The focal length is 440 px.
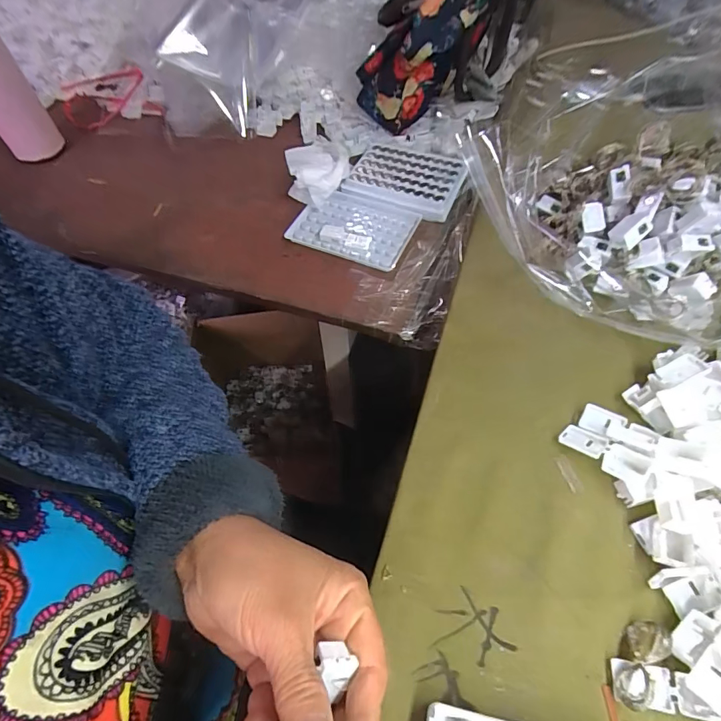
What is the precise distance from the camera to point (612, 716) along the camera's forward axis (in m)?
0.226

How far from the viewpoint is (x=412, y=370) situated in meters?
0.752

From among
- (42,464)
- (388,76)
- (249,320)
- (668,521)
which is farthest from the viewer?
(249,320)

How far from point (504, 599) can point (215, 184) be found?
0.529 meters

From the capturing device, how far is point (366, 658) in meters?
0.206

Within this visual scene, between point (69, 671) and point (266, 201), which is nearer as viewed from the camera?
point (69, 671)

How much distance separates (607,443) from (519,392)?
67mm

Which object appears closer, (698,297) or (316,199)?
(698,297)

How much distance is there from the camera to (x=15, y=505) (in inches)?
8.15

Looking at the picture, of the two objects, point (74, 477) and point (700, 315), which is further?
point (700, 315)

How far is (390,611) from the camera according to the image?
0.253 metres

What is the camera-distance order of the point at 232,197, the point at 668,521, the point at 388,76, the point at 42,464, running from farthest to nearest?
the point at 232,197 > the point at 388,76 > the point at 668,521 > the point at 42,464

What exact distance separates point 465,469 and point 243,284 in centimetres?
27.9

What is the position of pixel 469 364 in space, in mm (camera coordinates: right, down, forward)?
(86, 3, 342)

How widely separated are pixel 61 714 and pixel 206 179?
20.63 inches

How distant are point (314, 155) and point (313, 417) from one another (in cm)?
69.5

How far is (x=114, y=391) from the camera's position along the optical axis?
0.997 feet

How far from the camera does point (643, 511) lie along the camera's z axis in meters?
0.280

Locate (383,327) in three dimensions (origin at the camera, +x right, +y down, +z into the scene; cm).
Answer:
(2.2, -3.1, 41.4)

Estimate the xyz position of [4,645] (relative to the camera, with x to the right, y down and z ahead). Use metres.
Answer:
(-0.156, 0.125, 0.191)

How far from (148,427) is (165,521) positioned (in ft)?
0.241

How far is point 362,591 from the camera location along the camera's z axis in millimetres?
225

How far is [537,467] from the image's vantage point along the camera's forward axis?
0.980 ft
